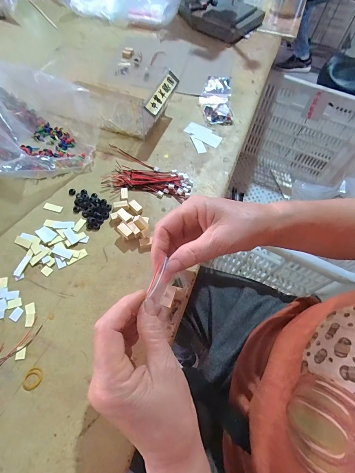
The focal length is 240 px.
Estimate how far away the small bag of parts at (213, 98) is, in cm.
50.1
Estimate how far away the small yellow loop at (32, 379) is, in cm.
25.7
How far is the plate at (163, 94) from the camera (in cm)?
41.9
